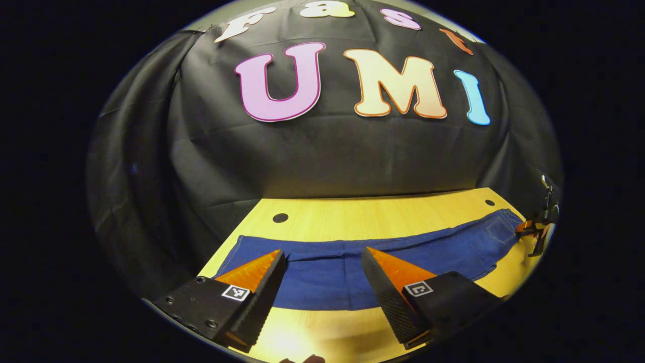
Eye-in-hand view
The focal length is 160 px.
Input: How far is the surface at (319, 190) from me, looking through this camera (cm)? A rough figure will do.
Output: 57 centimeters
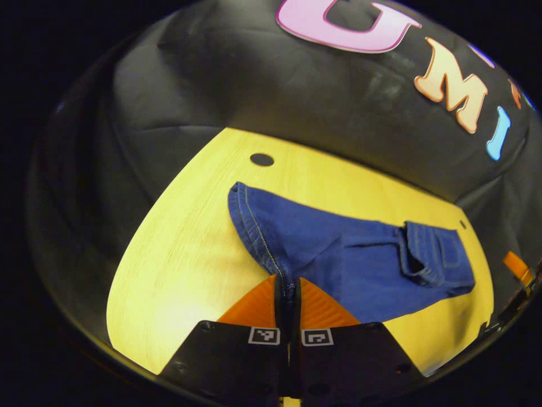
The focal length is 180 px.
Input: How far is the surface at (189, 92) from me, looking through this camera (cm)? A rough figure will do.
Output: 35 centimeters
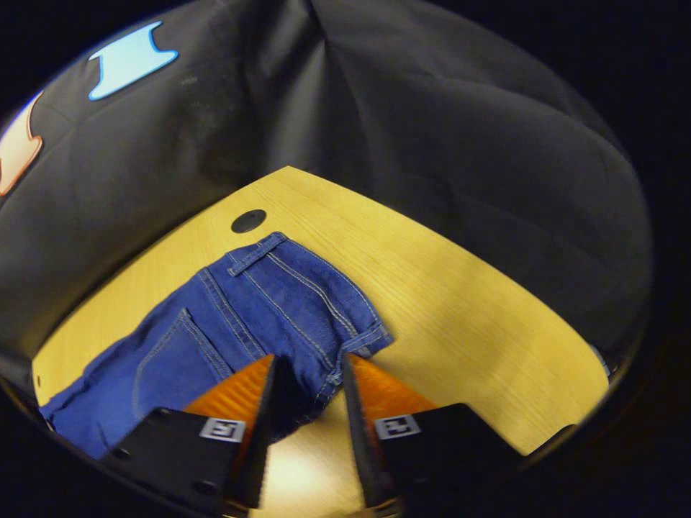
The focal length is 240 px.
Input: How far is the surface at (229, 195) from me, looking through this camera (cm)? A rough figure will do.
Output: 38 centimeters
